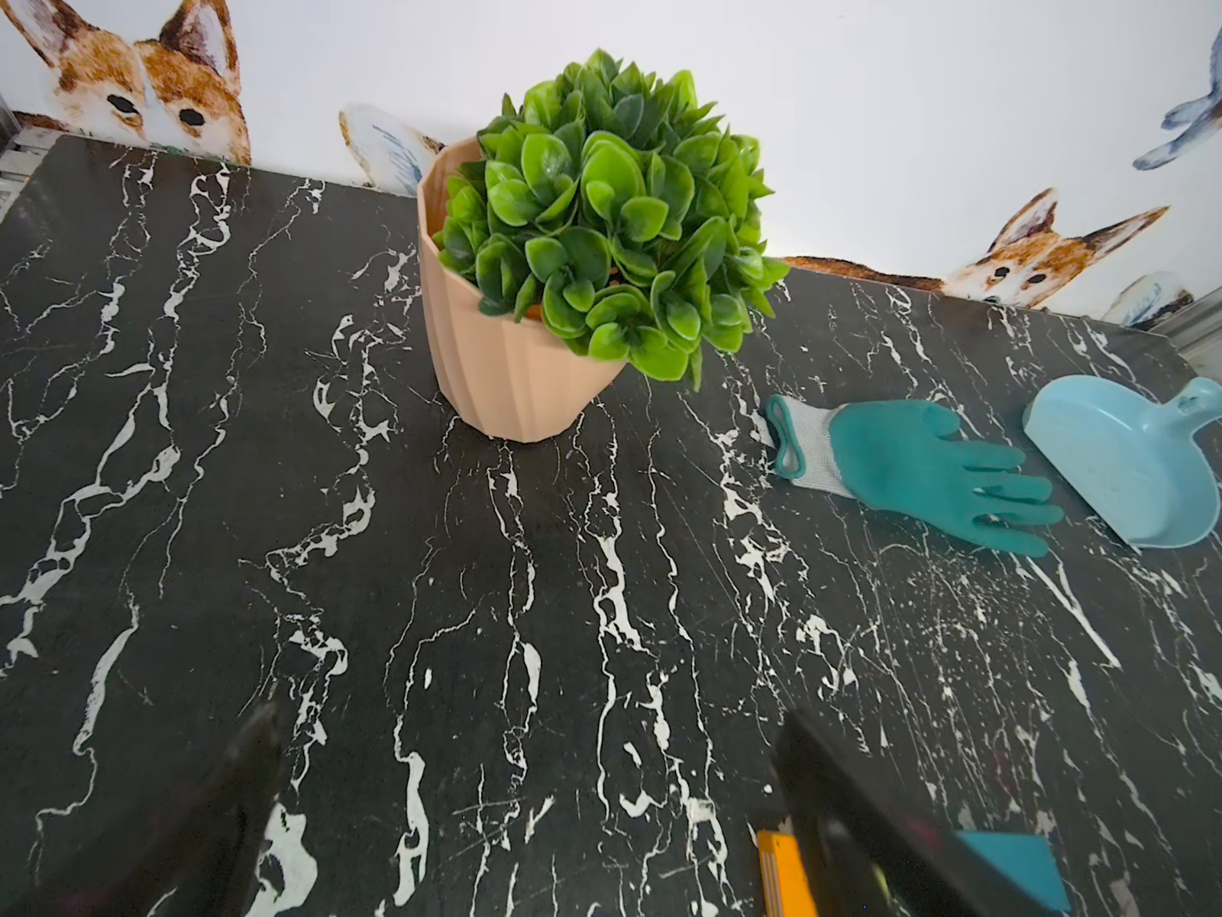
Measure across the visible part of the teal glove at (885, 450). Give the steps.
Real span ≈ 21.9 cm
Edge pixels: (764, 410), (1060, 508)
Apparent span = sqrt((1060 - 764)^2 + (508 - 410)^2) = 312 px
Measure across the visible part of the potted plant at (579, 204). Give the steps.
Real span ≈ 11.8 cm
Edge pixels: (540, 83), (630, 361)
Apparent span = sqrt((630 - 540)^2 + (361 - 83)^2) = 292 px
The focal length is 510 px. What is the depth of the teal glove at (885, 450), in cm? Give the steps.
Depth = focal length * real span / apparent span = 510 * 21.9 / 312 = 35.8 cm
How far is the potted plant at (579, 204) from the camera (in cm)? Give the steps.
Depth = focal length * real span / apparent span = 510 * 11.8 / 292 = 20.6 cm
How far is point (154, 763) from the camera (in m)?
0.22
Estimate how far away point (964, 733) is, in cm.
30.4
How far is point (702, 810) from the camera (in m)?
0.26
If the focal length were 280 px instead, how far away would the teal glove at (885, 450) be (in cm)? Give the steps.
Depth = focal length * real span / apparent span = 280 * 21.9 / 312 = 19.7 cm
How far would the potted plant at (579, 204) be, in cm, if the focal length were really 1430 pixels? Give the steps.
Depth = focal length * real span / apparent span = 1430 * 11.8 / 292 = 57.8 cm
